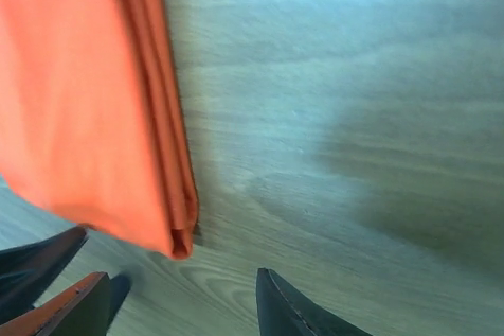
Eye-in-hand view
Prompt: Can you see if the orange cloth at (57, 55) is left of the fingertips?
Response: yes

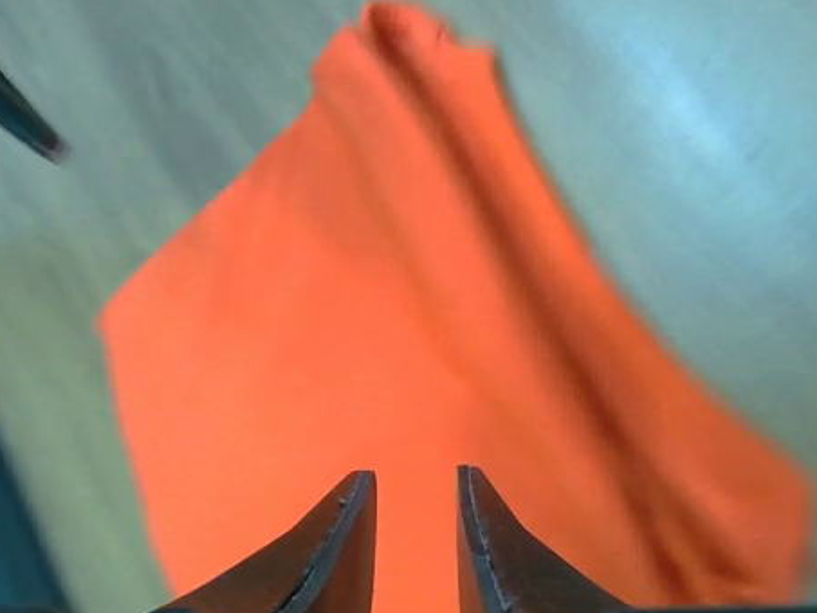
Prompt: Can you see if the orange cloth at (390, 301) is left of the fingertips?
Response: yes

